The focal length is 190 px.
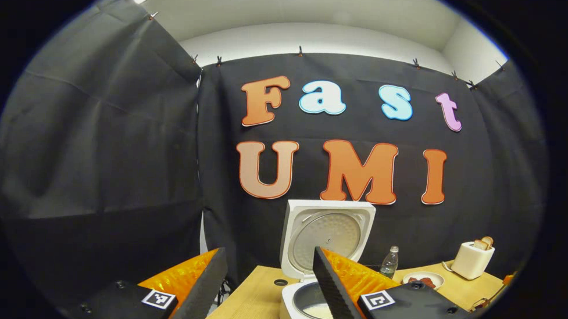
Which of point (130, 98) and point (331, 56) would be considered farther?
point (331, 56)

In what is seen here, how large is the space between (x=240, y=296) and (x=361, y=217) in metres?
0.504

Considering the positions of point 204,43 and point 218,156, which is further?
point 204,43

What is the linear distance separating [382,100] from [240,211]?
1.032 m

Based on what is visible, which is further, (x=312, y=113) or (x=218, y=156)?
(x=218, y=156)

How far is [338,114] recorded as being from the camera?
875mm

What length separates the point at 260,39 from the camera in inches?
44.67

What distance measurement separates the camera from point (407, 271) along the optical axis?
1.928 feet

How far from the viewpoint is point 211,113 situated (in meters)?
1.031

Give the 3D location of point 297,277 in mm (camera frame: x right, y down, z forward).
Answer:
(45, 342, 389)

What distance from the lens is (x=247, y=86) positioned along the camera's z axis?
3.354ft

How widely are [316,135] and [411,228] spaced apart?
70.8 centimetres

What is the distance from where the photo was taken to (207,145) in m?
1.005

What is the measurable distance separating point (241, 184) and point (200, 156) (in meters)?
0.314

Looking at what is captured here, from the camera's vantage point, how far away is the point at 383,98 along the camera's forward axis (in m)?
0.831

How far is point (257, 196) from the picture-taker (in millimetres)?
913

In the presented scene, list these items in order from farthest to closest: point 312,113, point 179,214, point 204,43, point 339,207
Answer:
point 204,43, point 312,113, point 179,214, point 339,207

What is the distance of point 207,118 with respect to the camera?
102.5 centimetres

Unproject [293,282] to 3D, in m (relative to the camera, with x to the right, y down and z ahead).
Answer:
(0.053, 0.567, 0.604)

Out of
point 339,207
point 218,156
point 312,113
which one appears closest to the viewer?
point 339,207

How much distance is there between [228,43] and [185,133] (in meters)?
0.950

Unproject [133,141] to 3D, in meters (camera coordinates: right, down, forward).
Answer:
(-0.550, -0.093, 0.520)

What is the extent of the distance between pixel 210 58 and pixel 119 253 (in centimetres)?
148.3
